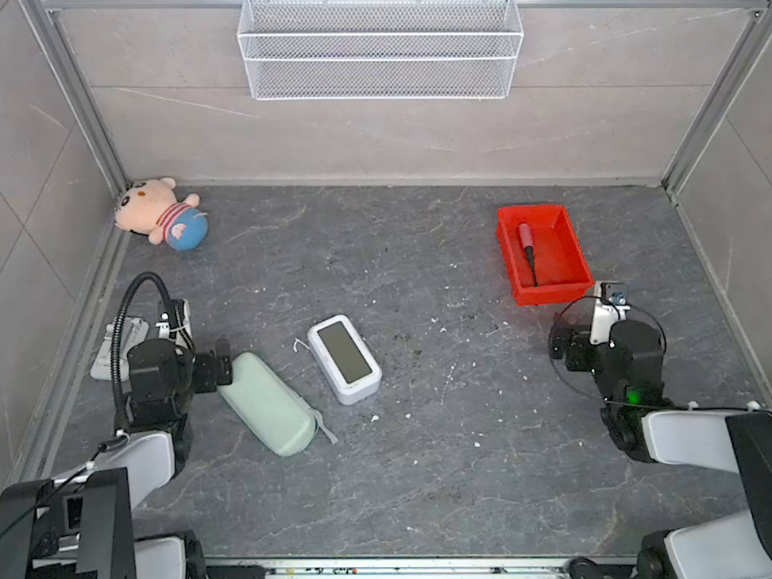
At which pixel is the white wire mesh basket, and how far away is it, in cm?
(327, 51), 103.2 cm
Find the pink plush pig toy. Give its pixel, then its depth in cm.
(154, 209), 109.0 cm
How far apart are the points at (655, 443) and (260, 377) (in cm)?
55.6
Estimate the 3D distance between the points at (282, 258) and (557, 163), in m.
0.611
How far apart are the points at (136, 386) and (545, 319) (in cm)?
67.9
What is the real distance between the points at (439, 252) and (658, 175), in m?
0.547
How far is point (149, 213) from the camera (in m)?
1.087
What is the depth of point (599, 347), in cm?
83.0
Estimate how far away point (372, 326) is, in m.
1.017
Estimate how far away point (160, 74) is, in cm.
106.5
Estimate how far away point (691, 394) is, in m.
0.937
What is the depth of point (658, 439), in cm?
65.7
